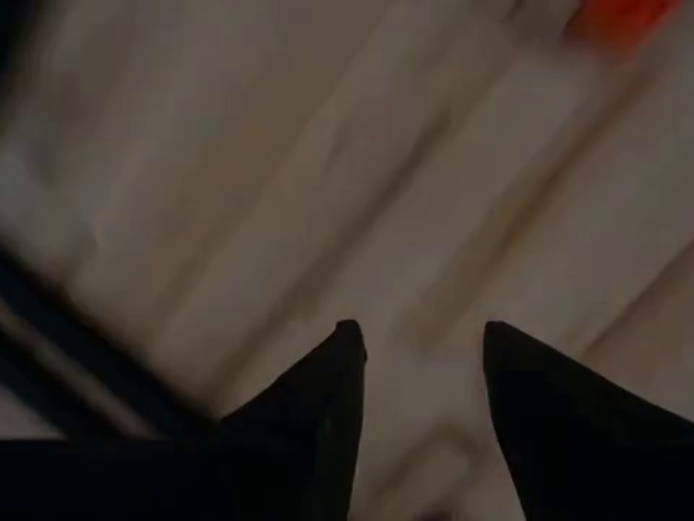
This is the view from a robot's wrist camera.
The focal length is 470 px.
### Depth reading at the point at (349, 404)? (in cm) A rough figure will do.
8 centimetres

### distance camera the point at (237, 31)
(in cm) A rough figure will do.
27 centimetres

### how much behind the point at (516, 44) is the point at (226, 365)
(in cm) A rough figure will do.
8 centimetres

